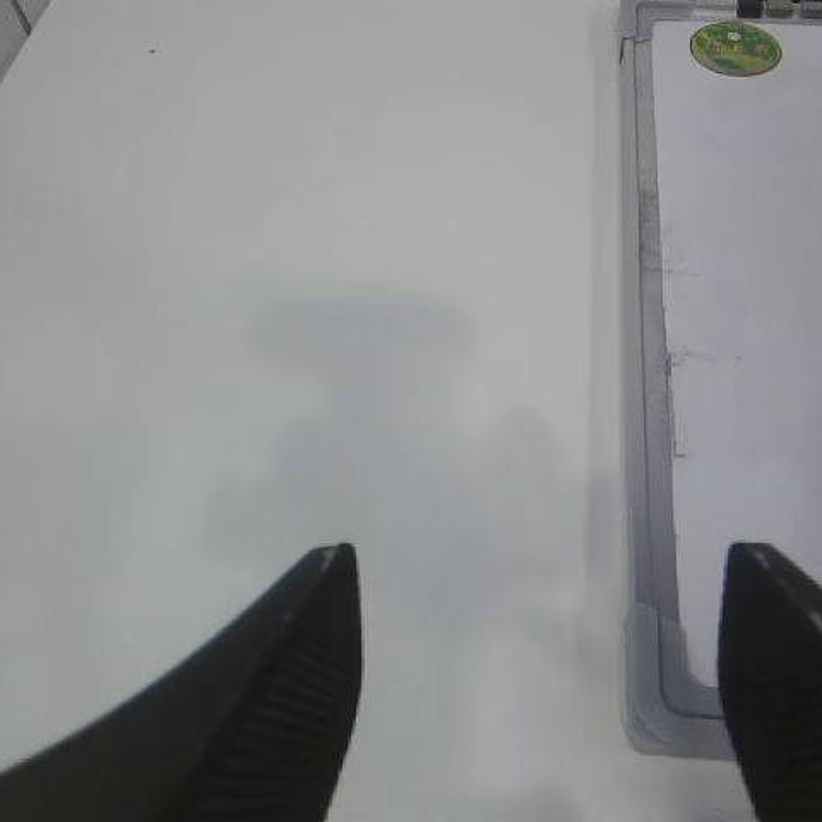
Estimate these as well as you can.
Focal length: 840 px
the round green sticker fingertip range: 42.6 cm
